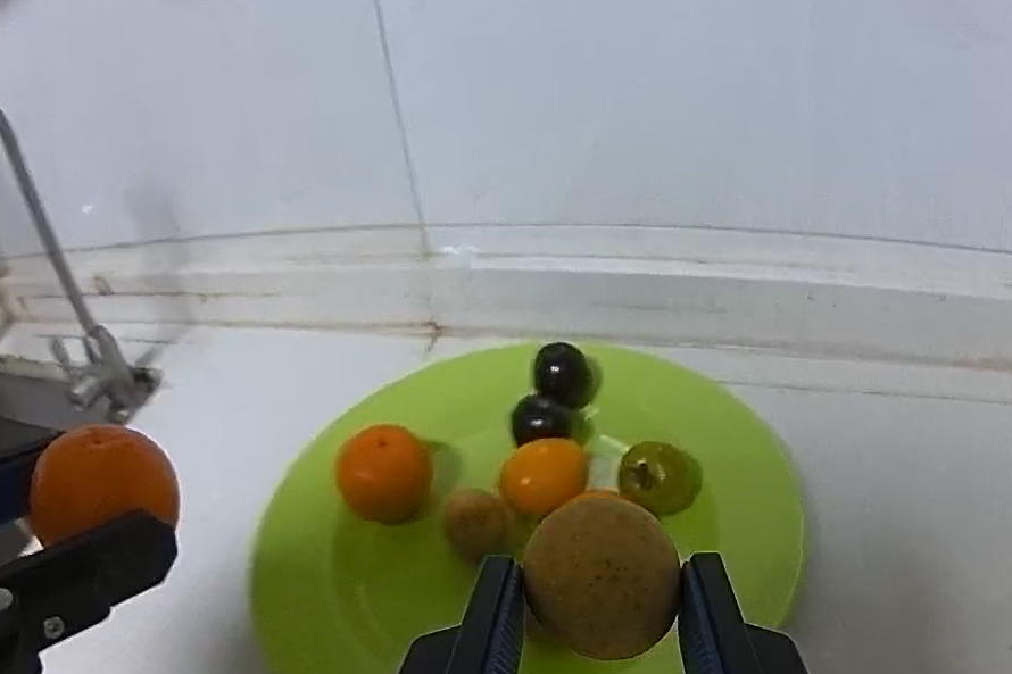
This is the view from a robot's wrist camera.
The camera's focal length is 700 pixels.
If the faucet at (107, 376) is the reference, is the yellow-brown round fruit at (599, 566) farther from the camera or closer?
Closer
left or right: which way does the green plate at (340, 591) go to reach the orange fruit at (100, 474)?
Left
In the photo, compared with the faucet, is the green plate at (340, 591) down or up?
Down
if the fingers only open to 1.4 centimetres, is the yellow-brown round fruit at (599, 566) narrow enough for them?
No
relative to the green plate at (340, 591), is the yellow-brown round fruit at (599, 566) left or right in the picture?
Right
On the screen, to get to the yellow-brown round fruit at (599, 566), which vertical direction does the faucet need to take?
Down
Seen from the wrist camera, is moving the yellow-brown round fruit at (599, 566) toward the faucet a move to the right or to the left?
Left
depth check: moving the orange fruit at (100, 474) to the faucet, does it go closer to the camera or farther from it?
Farther
